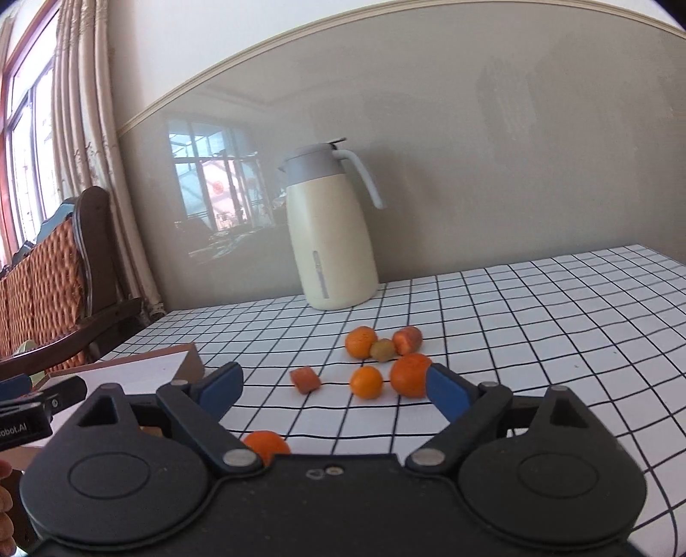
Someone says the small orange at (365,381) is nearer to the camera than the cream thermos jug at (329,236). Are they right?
yes
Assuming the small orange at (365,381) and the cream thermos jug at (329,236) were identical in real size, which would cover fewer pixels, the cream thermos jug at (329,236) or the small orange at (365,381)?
the cream thermos jug
